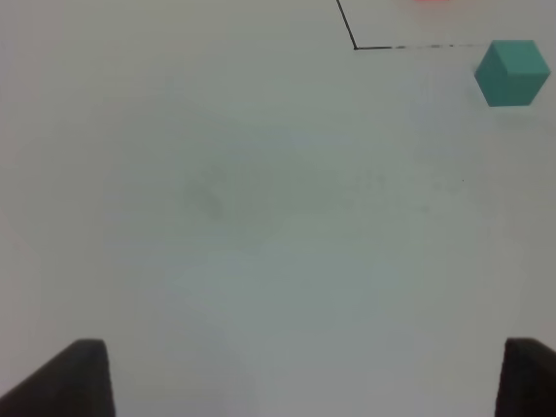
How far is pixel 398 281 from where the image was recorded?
0.37 m

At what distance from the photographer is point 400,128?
443 millimetres

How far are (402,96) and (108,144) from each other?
0.23m

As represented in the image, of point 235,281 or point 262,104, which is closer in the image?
point 235,281

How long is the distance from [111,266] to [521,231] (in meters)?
0.27

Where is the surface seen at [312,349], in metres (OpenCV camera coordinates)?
(0.020, 0.080, 0.335)

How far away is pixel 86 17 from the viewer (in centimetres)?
47.1

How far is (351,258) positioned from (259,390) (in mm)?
104

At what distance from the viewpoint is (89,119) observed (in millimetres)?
415

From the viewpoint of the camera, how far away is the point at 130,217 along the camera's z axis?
0.37 m

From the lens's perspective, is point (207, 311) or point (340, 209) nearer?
point (207, 311)

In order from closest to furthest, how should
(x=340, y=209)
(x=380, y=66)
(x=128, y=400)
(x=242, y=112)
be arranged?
(x=128, y=400)
(x=340, y=209)
(x=242, y=112)
(x=380, y=66)

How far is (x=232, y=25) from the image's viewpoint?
19.15 inches

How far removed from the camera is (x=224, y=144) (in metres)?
0.42

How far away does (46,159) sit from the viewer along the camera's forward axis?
1.283 ft

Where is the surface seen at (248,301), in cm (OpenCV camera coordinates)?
(-1.7, 5.5, 34.7)

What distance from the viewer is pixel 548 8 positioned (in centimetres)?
55.0

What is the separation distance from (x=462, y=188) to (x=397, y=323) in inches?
4.80

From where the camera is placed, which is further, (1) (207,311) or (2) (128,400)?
(1) (207,311)

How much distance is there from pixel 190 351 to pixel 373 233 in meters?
0.14

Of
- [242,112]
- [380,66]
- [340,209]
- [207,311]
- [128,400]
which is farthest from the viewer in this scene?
[380,66]

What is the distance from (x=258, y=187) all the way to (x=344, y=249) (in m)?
0.07

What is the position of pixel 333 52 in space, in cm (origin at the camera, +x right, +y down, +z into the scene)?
(4.6, -12.7, 48.2)
